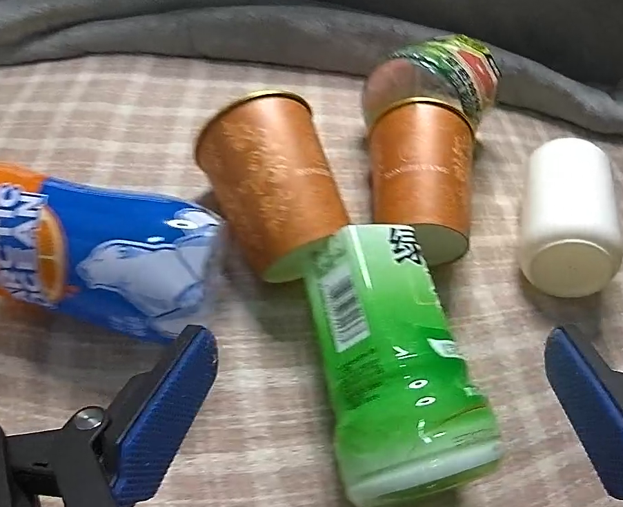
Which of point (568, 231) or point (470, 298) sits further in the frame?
point (470, 298)

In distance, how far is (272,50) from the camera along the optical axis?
1.044ft

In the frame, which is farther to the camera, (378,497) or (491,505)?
(491,505)

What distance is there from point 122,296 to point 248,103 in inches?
4.36

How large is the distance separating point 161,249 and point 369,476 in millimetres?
109

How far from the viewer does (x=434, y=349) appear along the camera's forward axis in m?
0.15

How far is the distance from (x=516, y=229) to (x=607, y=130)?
243mm

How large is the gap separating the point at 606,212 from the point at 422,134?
124 millimetres

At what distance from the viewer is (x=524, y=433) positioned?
7.58 inches

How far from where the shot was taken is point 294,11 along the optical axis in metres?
0.31

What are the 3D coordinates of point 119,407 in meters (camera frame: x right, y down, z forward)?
(-0.043, 0.034, 0.083)

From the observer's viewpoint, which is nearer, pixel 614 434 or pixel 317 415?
pixel 614 434

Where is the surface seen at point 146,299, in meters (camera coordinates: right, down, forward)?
(-0.062, 0.018, 0.151)

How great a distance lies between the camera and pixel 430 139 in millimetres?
222

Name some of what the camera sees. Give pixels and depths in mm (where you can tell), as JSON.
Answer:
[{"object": "green tea cup", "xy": [401, 368], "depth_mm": 146}, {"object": "checked tablecloth", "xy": [11, 413]}]

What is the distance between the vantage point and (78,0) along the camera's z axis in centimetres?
26.8

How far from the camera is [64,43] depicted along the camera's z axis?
0.28m

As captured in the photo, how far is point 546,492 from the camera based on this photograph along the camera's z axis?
174mm
